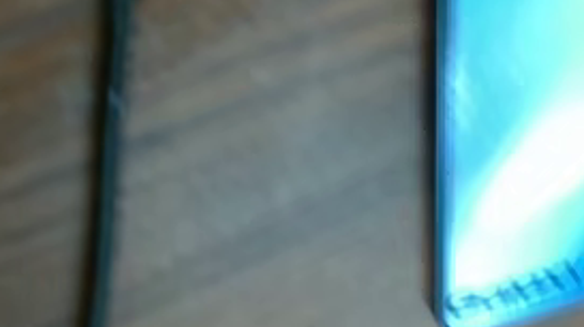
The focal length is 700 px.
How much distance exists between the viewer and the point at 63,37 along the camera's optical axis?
12.7 cm

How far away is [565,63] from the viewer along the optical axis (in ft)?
0.487

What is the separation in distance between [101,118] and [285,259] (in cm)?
5.7

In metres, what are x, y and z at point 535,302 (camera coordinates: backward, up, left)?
(-0.192, -0.040, -0.069)

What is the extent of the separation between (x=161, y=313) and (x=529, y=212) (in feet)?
0.306

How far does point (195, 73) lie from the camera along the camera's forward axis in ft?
0.448

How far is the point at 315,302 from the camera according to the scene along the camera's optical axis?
0.180 meters

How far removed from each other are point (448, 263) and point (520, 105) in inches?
1.89

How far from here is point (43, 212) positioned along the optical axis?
14.6 cm

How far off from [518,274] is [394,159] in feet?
0.182

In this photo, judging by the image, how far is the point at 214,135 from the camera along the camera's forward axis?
145mm

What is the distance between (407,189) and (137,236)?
0.203ft

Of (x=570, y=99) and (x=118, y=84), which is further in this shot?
(x=570, y=99)

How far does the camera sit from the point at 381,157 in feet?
0.521

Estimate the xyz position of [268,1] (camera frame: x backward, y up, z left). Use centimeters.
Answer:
(-13.1, 3.1, 0.4)

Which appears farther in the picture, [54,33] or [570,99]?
[570,99]

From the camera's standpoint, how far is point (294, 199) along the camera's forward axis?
0.160 metres

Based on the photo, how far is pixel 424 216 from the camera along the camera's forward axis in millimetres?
173

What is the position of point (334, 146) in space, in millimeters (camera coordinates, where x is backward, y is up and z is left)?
(-154, 4, -10)

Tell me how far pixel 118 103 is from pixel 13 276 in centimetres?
4.6
